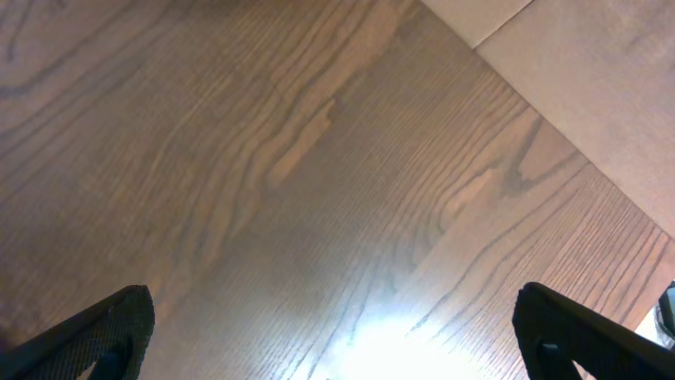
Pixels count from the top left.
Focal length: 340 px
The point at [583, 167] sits 41 centimetres from the camera.
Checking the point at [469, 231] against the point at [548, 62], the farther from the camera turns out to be the point at [469, 231].
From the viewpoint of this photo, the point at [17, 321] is 35 centimetres away.
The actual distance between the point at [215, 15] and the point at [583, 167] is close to 47 centimetres.
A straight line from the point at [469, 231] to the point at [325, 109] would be 22 centimetres long.
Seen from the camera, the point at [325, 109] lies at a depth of 38 centimetres.
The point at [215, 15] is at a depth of 37 centimetres.
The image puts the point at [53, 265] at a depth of 35 centimetres.
